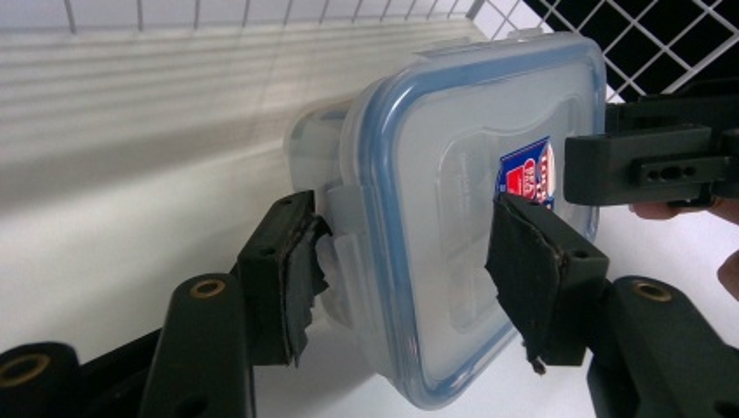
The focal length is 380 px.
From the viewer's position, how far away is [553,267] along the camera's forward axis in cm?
7.3

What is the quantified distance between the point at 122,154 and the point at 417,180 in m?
0.118

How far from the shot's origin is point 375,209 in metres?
0.079

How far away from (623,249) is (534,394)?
14.5cm

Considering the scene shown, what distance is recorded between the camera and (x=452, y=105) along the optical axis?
0.088m

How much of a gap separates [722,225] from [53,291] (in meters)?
0.473

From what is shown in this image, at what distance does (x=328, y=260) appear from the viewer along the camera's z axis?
4.25 inches

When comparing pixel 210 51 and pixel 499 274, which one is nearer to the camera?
pixel 499 274

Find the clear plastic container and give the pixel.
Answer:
(454, 216)

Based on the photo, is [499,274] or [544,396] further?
[544,396]

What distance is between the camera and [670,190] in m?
0.109

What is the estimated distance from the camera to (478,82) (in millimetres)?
93

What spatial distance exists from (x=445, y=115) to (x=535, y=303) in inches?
1.80

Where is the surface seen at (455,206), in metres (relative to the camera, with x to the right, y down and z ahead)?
(0.022, -0.001, 0.095)

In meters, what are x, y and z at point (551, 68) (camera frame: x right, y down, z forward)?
(0.059, -0.045, 0.121)

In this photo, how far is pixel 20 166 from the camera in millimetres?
124

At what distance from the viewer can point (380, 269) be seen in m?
0.084

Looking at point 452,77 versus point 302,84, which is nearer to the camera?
point 452,77
